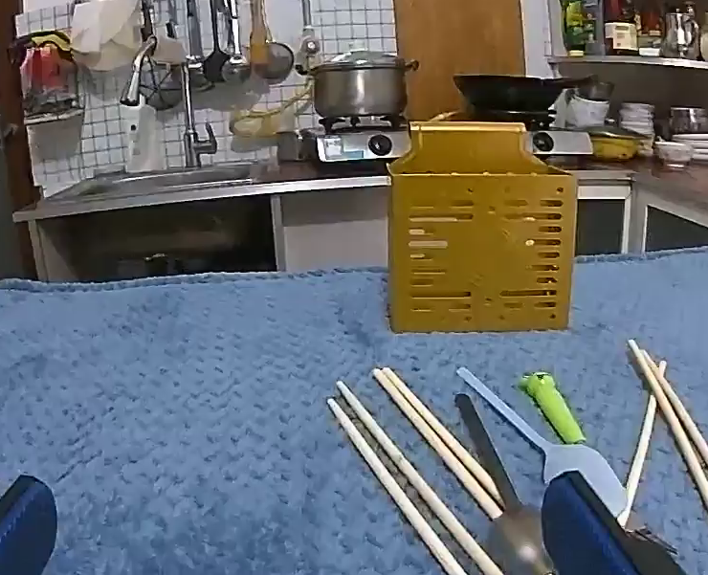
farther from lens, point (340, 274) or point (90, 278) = point (90, 278)
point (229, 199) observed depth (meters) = 1.4
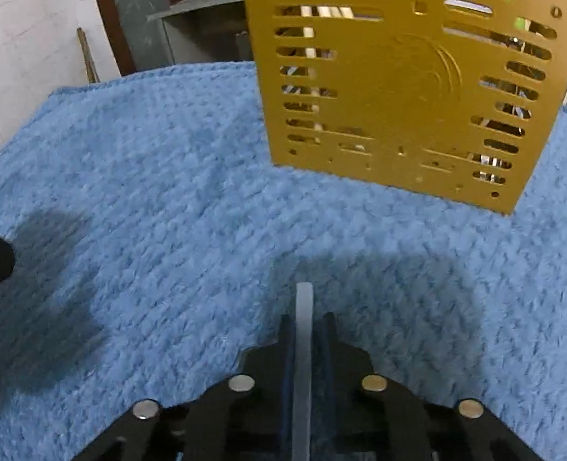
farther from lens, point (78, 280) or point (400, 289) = point (78, 280)
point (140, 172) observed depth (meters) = 0.2
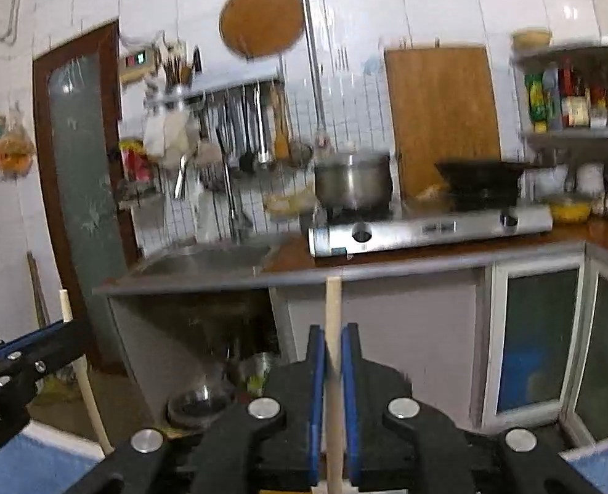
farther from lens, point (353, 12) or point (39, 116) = point (39, 116)
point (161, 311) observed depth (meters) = 1.2
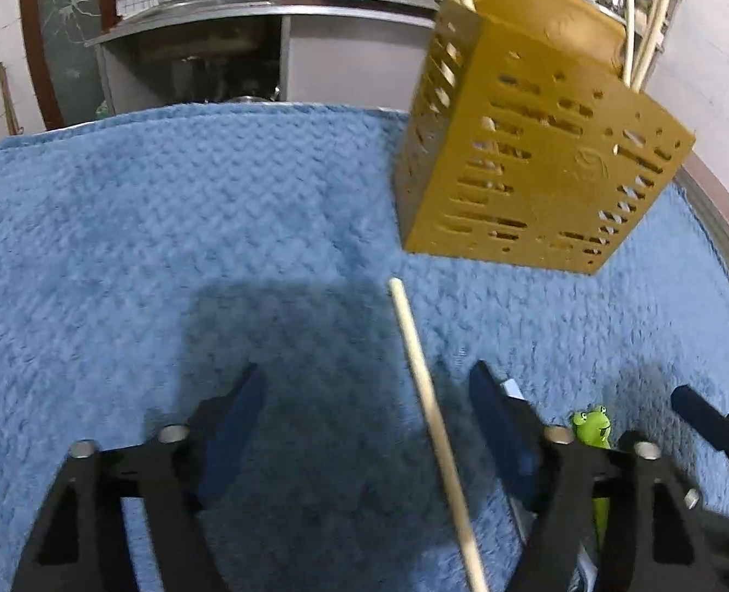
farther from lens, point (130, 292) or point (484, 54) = point (130, 292)
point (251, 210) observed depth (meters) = 0.2
